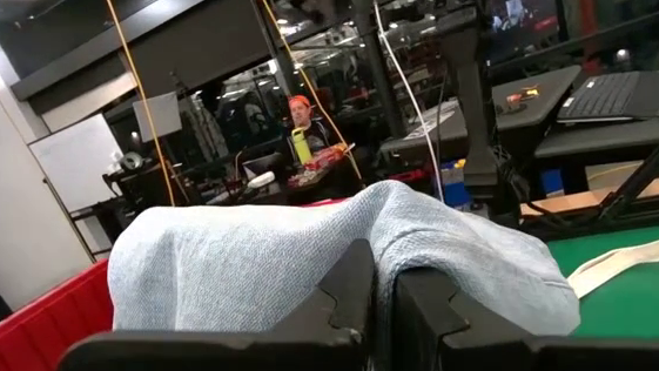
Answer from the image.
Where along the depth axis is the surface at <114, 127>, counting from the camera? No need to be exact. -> Along the camera's viewing axis, the surface at <114, 127> is 3.5 meters out.
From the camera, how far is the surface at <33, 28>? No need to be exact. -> From the viewpoint of this photo, the surface at <33, 28> is 3.7 meters away.
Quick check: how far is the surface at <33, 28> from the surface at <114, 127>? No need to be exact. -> In the real scene, the surface at <33, 28> and the surface at <114, 127> are separated by 1.3 meters, point to point.
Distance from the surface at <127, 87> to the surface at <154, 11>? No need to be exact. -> Measured in 3D, the distance from the surface at <154, 11> to the surface at <127, 87> is 0.8 meters.
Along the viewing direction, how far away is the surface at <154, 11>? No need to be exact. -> Relative to the camera, the surface at <154, 11> sits at a depth of 3.3 meters.
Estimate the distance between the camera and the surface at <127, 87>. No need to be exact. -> The photo places the surface at <127, 87> at a depth of 3.6 meters.
